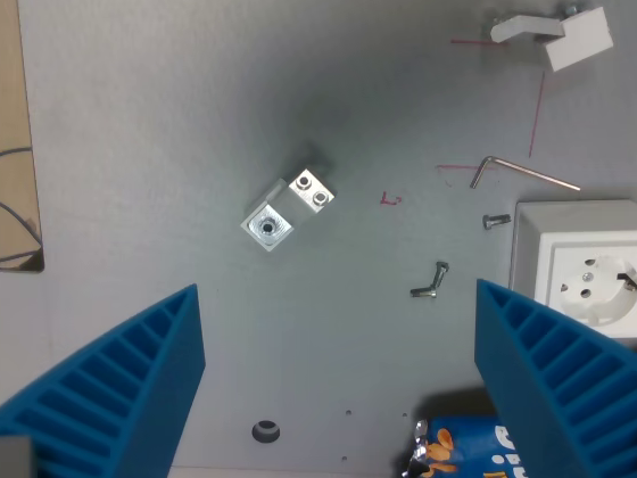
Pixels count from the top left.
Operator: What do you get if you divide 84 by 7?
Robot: Dividing 84 by 7 gives 12.
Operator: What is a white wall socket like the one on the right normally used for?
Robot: It is used to plug electrical devices into the mains power.
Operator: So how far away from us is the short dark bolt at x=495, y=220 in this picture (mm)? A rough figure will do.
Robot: 338 mm.
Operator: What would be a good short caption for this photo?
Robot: Gripper above a workbench with small parts
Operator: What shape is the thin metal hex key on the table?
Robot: It is a thin rod bent into an L shape.
